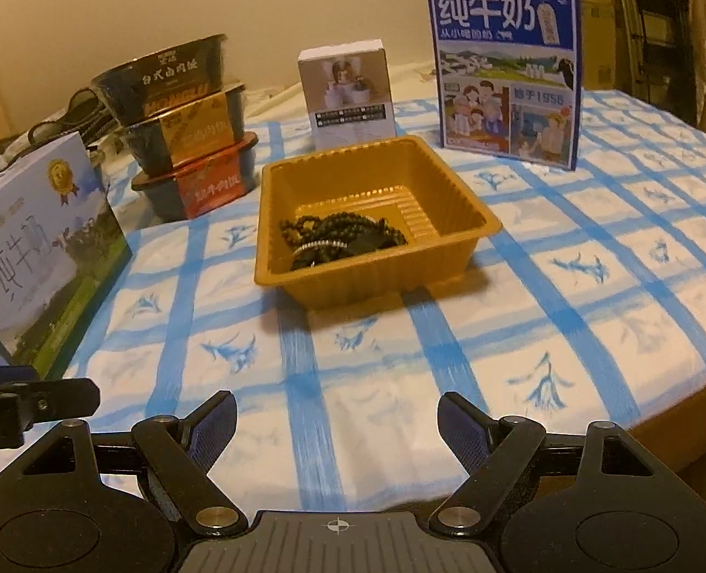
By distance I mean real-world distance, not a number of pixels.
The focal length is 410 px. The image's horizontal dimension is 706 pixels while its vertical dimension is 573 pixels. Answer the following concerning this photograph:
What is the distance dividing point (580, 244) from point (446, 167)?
0.174 metres

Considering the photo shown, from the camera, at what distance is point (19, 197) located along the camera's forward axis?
31.5cm

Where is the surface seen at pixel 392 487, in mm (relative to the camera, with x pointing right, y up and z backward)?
(25, -124, -232)

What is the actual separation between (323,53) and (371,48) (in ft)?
0.243

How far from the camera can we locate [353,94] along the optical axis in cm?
58.8

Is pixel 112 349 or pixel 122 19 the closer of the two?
pixel 112 349

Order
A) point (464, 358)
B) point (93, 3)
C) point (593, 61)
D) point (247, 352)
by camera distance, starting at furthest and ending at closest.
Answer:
point (93, 3), point (593, 61), point (247, 352), point (464, 358)

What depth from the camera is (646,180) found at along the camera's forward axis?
50.4 cm

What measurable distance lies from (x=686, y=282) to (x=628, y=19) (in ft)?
4.742

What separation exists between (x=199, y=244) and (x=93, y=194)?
16.4 cm

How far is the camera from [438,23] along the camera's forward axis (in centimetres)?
52.0

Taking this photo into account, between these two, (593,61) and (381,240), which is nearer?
(381,240)

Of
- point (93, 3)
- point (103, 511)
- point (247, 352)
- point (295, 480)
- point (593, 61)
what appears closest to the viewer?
point (103, 511)

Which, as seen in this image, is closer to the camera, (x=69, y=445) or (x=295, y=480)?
(x=69, y=445)

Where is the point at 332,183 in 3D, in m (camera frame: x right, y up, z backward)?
(-0.028, 0.139, -0.543)

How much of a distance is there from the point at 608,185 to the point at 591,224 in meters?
0.133

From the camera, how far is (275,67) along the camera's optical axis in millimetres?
1252

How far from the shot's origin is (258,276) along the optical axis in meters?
0.335

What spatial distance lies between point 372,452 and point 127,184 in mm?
789

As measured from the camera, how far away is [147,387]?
32.8 centimetres

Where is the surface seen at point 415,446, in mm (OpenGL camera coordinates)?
(42, -105, -255)

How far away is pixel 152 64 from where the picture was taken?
17.21 inches

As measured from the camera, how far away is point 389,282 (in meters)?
0.368
